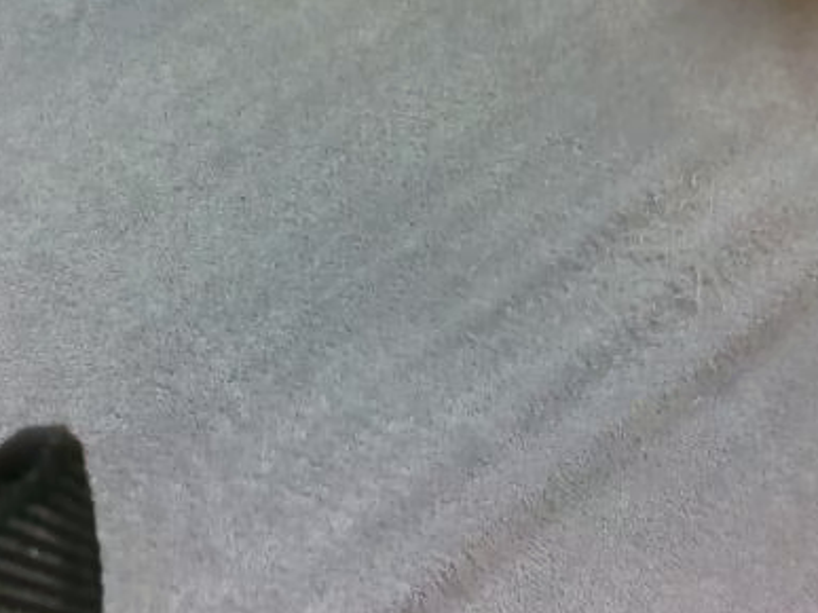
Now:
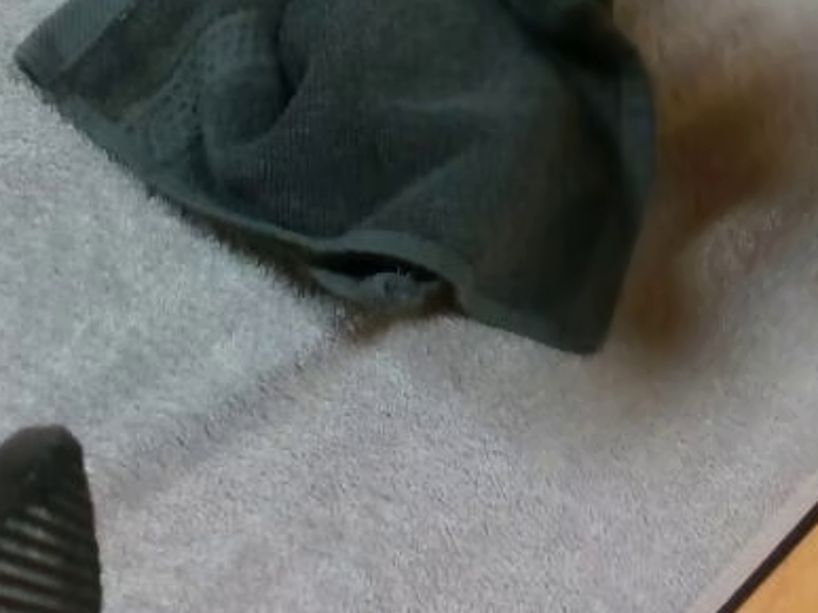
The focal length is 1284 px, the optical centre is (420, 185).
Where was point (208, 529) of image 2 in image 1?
out of view
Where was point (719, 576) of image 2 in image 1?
out of view
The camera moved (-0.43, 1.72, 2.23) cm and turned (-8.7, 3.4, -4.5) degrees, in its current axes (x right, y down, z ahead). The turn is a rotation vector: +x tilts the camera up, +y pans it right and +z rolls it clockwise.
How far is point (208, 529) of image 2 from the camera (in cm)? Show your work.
Same point in image 1: out of view, so can't triangulate
Depth by eye: about 38.4 cm
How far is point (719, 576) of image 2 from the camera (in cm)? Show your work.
Same point in image 1: out of view, so can't triangulate
Depth by eye: about 41.4 cm
